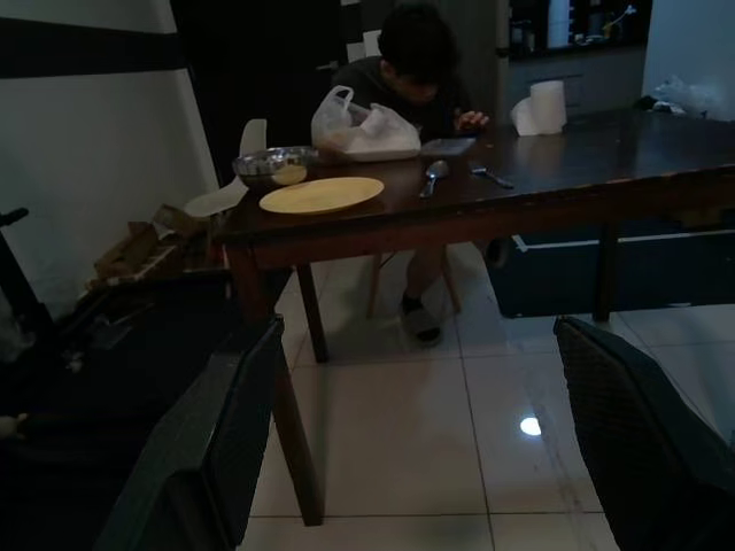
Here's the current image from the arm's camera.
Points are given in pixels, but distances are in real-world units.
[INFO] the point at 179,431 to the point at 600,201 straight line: 0.722 m
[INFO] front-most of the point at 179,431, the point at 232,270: The point at 179,431
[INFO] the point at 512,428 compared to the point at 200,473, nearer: The point at 200,473
